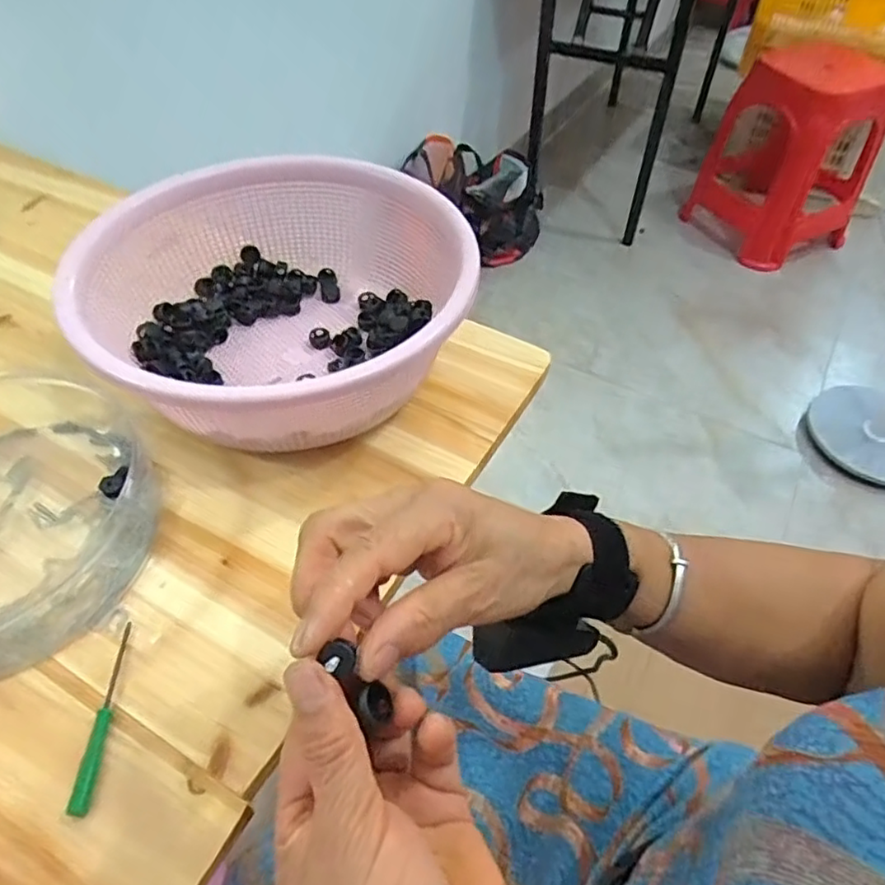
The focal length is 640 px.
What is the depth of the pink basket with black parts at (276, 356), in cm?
48.3
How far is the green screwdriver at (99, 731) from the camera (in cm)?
34.2
